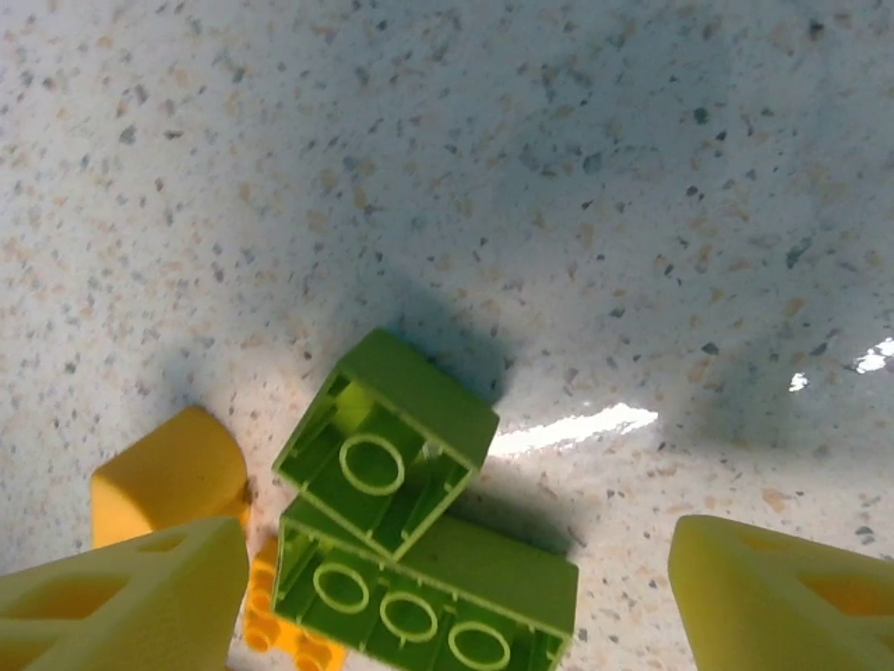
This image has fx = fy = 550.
<question>What horizontal direction in the frame should the orange lego at pixel (261, 629) be shifted so that it lines up with the gripper? Return JSON.</question>
<answer>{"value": "right"}</answer>
<question>In the image, does the lime-green lego at pixel (393, 439) appear to the left of the gripper? Return JSON.</question>
<answer>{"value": true}</answer>
<question>Does moving the orange lego at pixel (261, 629) to where the lime-green lego at pixel (393, 439) is mean moving it farther from the camera or closer to the camera? Return JSON.</question>
<answer>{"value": "closer"}</answer>
<question>Should the lime-green lego at pixel (393, 439) go down or up in the frame in order to reach the orange lego at pixel (261, 629)? Return JSON.</question>
<answer>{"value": "down"}</answer>
